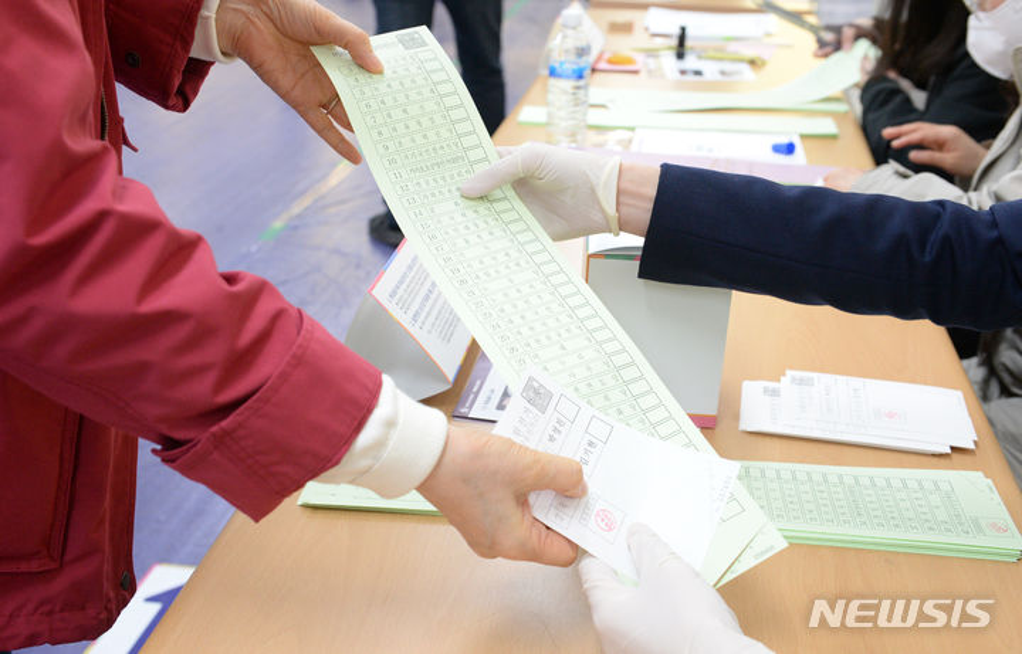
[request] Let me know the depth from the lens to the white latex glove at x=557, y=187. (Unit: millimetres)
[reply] Its depth is about 903 mm.
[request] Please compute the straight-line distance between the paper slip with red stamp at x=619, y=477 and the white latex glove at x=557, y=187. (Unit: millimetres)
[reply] Close to 263 mm.
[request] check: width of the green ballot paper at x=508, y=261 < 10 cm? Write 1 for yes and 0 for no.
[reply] 1
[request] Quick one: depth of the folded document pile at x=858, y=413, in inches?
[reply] About 35.2 in from the camera.
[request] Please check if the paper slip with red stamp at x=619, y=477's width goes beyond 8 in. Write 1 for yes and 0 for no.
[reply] 0
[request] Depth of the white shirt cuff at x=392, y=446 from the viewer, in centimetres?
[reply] Depth: 68.7 cm.
